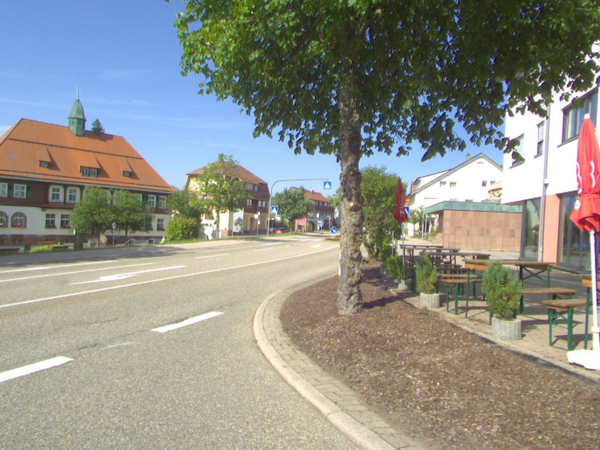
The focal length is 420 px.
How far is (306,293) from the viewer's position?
898 centimetres

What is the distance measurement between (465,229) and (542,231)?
1663 centimetres

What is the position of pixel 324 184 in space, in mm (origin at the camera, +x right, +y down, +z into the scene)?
(2518, -4076, 44479)

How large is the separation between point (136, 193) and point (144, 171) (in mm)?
13081

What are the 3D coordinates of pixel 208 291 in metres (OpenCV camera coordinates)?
(-2.12, 1.47, 9.71)

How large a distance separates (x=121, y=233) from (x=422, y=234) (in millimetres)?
46399

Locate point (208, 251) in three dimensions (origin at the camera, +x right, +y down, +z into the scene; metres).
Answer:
(-4.85, 1.34, 22.27)

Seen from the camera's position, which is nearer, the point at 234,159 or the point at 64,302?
the point at 64,302

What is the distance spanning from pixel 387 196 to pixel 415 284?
379 inches

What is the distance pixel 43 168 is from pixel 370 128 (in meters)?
60.6

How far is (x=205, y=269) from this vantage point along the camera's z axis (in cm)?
1373

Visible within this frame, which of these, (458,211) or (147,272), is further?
(458,211)

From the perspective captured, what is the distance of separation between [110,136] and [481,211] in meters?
59.0

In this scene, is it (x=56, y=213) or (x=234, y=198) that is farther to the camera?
(x=56, y=213)

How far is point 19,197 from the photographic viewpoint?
53.1m

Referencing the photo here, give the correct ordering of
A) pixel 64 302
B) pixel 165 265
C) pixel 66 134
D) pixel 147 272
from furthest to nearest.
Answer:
pixel 66 134 > pixel 165 265 > pixel 147 272 > pixel 64 302

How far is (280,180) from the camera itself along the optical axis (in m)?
44.8

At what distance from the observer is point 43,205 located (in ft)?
180

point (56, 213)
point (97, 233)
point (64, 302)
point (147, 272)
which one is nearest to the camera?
point (64, 302)

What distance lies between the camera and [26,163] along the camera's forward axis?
179 feet

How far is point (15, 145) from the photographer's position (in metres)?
55.2

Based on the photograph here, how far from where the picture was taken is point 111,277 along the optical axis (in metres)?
11.6

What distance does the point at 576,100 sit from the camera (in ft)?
23.0
